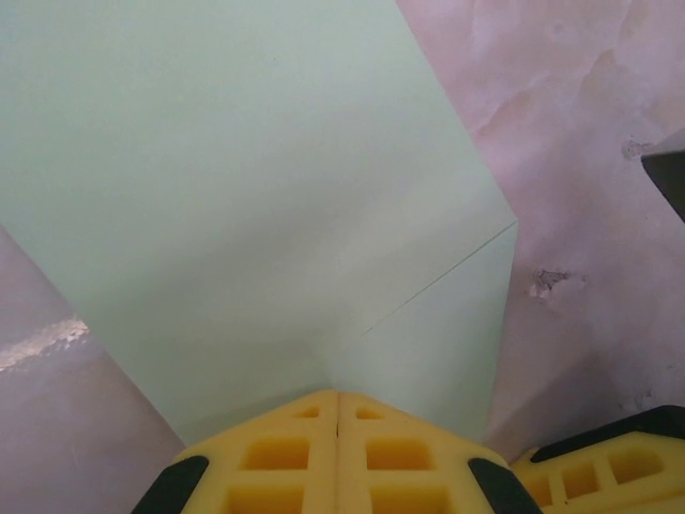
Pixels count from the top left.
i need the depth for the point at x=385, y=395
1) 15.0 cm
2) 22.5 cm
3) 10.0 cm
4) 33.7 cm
3)
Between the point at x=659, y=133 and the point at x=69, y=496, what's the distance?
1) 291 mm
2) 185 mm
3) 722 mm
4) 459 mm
2)
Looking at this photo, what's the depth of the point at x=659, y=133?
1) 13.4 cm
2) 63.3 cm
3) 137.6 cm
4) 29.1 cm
1)
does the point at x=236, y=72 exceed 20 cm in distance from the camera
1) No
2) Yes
1)
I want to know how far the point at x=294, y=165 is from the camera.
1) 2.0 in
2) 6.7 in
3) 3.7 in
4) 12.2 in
3)
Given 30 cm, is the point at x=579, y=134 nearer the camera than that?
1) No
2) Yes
2)
